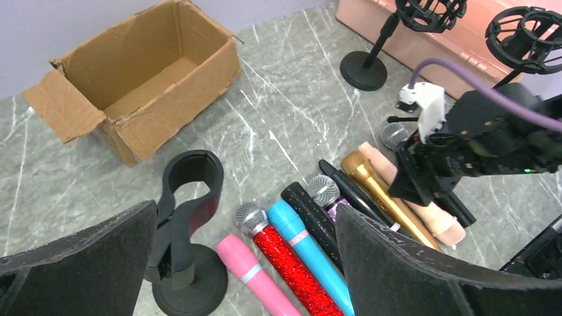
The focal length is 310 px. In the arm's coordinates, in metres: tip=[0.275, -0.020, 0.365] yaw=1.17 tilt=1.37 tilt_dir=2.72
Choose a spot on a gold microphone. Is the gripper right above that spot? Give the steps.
Gold microphone: at (356, 165)
Spot straight below the gripper: (225, 293)
Offset right in the picture: about 0.217 m
Offset up in the picture: about 0.214 m
Picture right, in the arm's axes = (cos(yaw), sin(yaw)) = (cos(1.17), sin(1.17)) = (0.390, 0.921)
Picture up, in the arm's axes = (-sin(yaw), cos(yaw)) = (-0.921, 0.390)
Move = offset right * picture right + offset up * picture up = 0.217 * (0.390, 0.921) + 0.214 * (-0.921, 0.390) = (-0.112, 0.283) m
Goal = tip + move = (0.275, -0.020) + (-0.112, 0.283) = (0.163, 0.263) m
Length of the move = sqrt((-0.112)^2 + 0.283^2) = 0.304 m
Lined up (within 0.02 m)? 0.304 >= 0.02, so no
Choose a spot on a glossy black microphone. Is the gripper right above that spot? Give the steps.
Glossy black microphone: at (354, 194)
Spot straight below the gripper: (225, 293)
Offset right in the picture: about 0.212 m
Offset up in the picture: about 0.164 m
Picture right, in the arm's axes = (cos(yaw), sin(yaw)) = (cos(1.17), sin(1.17)) = (0.390, 0.921)
Picture up, in the arm's axes = (-sin(yaw), cos(yaw)) = (-0.921, 0.390)
Move = offset right * picture right + offset up * picture up = 0.212 * (0.390, 0.921) + 0.164 * (-0.921, 0.390) = (-0.068, 0.259) m
Goal = tip + move = (0.275, -0.020) + (-0.068, 0.259) = (0.207, 0.239) m
Length of the move = sqrt((-0.068)^2 + 0.259^2) = 0.268 m
Lined up (within 0.02 m)? 0.268 >= 0.02, so no
